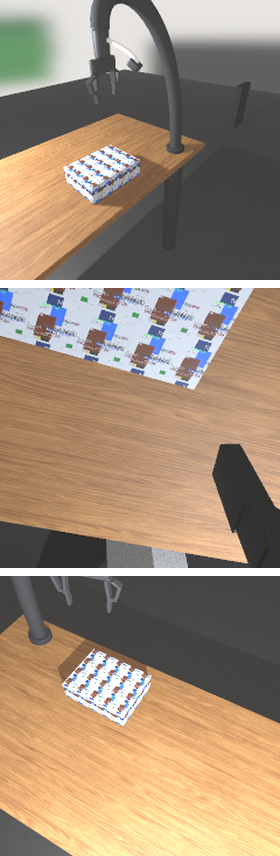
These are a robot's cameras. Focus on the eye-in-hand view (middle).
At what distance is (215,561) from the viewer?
218.7 cm

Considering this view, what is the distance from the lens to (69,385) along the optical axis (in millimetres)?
521

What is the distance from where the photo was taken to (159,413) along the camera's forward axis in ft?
1.855

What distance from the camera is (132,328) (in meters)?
0.397

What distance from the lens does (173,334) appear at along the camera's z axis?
406mm
